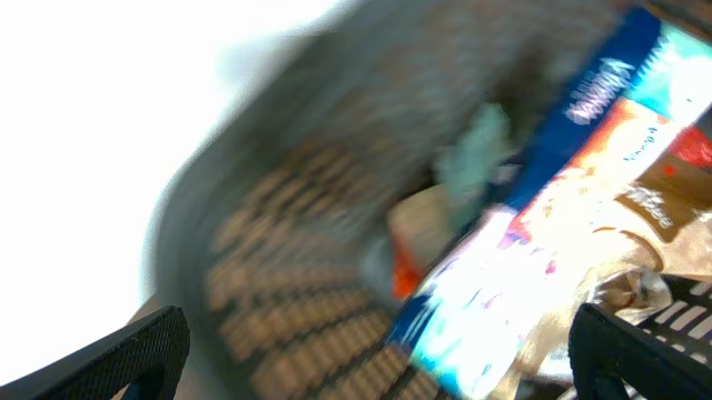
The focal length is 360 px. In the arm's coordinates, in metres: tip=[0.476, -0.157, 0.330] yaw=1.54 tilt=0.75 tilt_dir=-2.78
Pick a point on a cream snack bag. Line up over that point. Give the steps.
Cream snack bag: pixel (497, 282)
Spot straight below the gripper: (435, 302)
Offset right in the image ≈ 0.041 m
Offset up in the image ≈ 0.013 m
Image right, in the arm's axes = (cos(yaw), sin(yaw)) = (cos(1.54), sin(1.54)) = (0.031, 1.000)
Image up, in the arm's axes = (-sin(yaw), cos(yaw)) = (-1.000, 0.031)
Move = offset right * image right + offset up * image up = 0.041 * (0.031, 1.000) + 0.013 * (-1.000, 0.031) = (-0.012, 0.041) m
Target = tip + move = (0.476, -0.157) + (-0.012, 0.041) = (0.464, -0.116) m
Length of the move = sqrt((-0.012)^2 + 0.041^2) = 0.043 m
Lined up before moving (within 0.02 m)? 0.043 >= 0.02, so no
